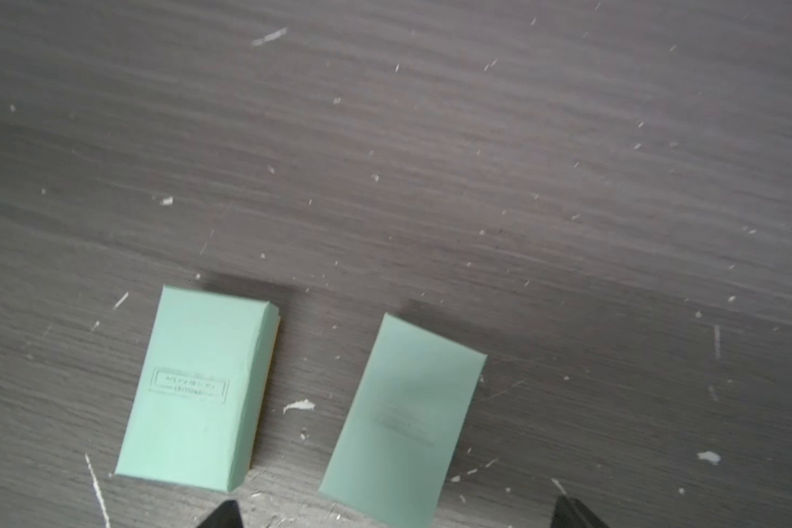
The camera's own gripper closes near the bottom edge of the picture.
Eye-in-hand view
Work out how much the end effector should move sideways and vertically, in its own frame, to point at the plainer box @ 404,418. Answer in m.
0.003 metres to the left, 0.022 metres down
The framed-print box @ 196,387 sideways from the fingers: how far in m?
0.096 metres to the left
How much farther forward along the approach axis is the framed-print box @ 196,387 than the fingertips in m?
Approximately 0.068 metres
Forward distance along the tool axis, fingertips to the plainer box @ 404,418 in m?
Approximately 0.058 metres
